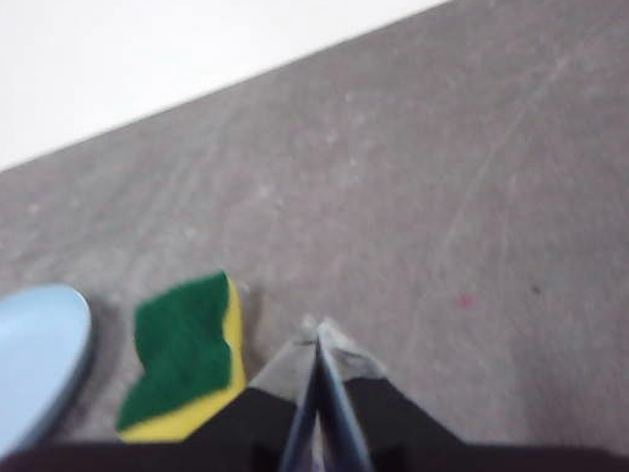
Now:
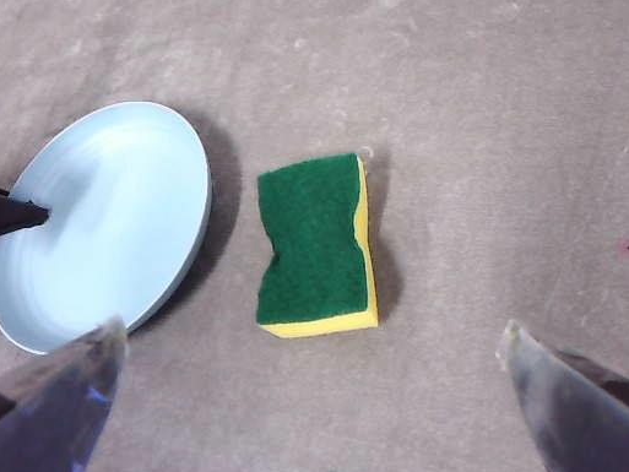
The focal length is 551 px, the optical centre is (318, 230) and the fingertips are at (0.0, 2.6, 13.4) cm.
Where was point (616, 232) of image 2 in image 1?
[452, 294]
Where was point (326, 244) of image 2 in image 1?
[193, 343]
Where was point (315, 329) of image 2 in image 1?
[178, 421]
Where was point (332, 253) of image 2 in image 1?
[199, 348]
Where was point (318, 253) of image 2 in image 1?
[185, 352]
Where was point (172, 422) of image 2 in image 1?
out of view
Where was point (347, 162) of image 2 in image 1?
[218, 279]
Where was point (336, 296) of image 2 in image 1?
[199, 379]
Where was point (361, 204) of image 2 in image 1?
[229, 309]
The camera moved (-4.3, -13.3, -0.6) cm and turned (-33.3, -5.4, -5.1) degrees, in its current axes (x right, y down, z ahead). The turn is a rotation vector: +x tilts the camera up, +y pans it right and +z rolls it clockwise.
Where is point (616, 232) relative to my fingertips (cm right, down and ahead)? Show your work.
Same point in image 1: (452, 294)
Lens distortion: small
With the camera's turn undone = (452, 294) rotated by (33.3, 5.4, 5.1) degrees = (536, -33)
Disparity in y = -33 - 232 = -265 px
Pixels from centre = -33 - 230 = -263 px
Depth = (focal length · move down - pixels from centre · move ahead) / disparity = (551 · (-13.3) - (-263) · (-0.6)) / (-265) = (-7328.3 - 157.8) / (-265) = -7486.1 / (-265) = 28.2 cm
Right of the camera ≈ 15.0 cm
Down from the camera ≈ 0.1 cm
From the fingertips = (right, down, depth) - fingertips = (15.0, 0.1, 28.2) - (0.0, 2.6, 13.4) = (15.0, -2.5, 14.8) cm
If I closed now, would that point be between the fingertips? no
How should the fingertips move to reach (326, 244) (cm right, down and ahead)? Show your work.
Same point in image 1: (193, 343)
Lens distortion: small
With the camera's turn undone = (193, 343) rotated by (33.3, 5.4, 5.1) degrees = (247, 2)
Disparity in y = 2 - 244 = -242 px
Pixels from centre = 2 - 230 = -228 px
Depth = (focal length · move down - pixels from centre · move ahead) / disparity = (551 · (-13.3) - (-228) · (-0.6)) / (-242) = (-7328.3 - 136.8) / (-242) = -7465.1 / (-242) = 30.8 cm
Right of the camera = (x - centre x) · depth / focal length = (326 - 318) · 30.8 / 551 = 0.4 cm
Down from the camera = (y - centre y) · depth / focal length = (244 - 230) · 30.8 / 551 = 0.8 cm
From the fingertips = (right, down, depth) - fingertips = (0.4, 0.8, 30.8) - (0.0, 2.6, 13.4) = (0.4, -1.8, 17.4) cm
If I closed now, would that point be between the fingertips? no
